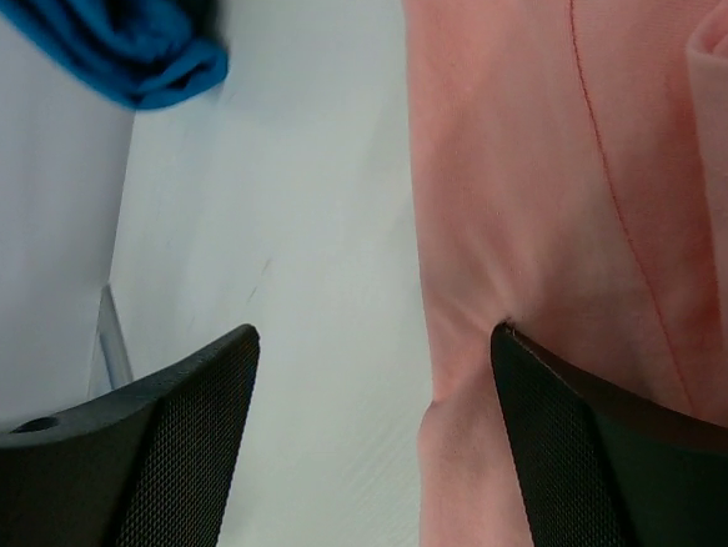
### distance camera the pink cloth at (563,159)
Estimated at 12.8 centimeters.

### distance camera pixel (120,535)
Estimated at 7.4 centimeters.

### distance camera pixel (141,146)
Estimated at 49.0 centimeters.

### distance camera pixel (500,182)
Estimated at 14.5 centimeters.

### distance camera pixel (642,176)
Estimated at 11.3 centimeters.

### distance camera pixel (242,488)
Estimated at 32.3 centimeters.

